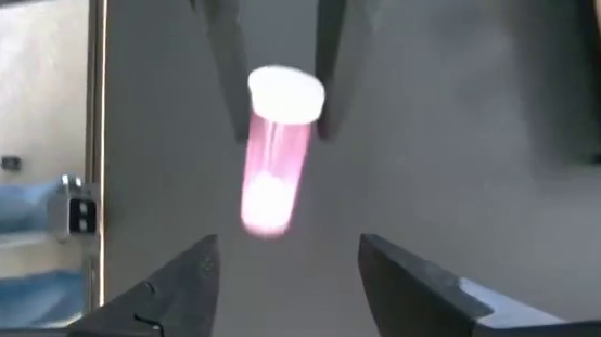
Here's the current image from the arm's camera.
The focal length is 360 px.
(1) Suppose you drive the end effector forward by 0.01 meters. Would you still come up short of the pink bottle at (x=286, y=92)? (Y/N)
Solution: Y
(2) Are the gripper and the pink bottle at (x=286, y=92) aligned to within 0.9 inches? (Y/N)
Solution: N
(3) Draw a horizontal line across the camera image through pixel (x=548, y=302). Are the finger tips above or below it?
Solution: above
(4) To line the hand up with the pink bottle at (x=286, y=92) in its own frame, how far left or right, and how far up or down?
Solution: left: 0.003 meters, then up: 0.045 meters
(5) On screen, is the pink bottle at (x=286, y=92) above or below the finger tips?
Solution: above
